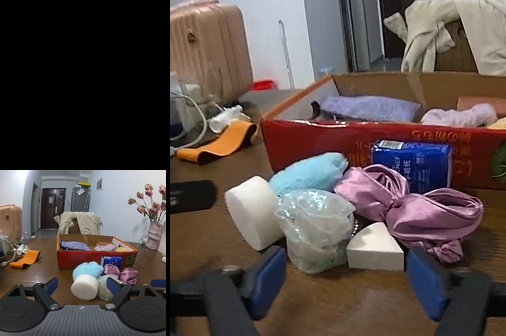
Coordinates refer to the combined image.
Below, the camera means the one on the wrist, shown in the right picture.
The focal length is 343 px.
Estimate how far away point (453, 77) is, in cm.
50.9
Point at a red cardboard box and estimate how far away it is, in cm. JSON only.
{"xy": [480, 157], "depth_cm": 32.2}
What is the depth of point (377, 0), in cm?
432.9
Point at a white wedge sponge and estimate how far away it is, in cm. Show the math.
Position in the image: (374, 251)
Edges: (347, 247), (400, 247)
Size in the image = 400 - 347 = 53 px
Actual size: about 4.1 cm
Depth = focal length * actual size / size in the image = 343 * 4.1 / 53 = 26.5 cm
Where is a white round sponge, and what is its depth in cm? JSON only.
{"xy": [255, 212], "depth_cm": 26.9}
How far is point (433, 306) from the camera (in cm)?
9.2
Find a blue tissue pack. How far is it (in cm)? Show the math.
Position in the image: (413, 164)
Edges: (372, 164), (450, 169)
Size in the image = sqrt((450 - 372)^2 + (169 - 164)^2) = 78 px
Actual size: about 7.3 cm
Depth = focal length * actual size / size in the image = 343 * 7.3 / 78 = 32.1 cm
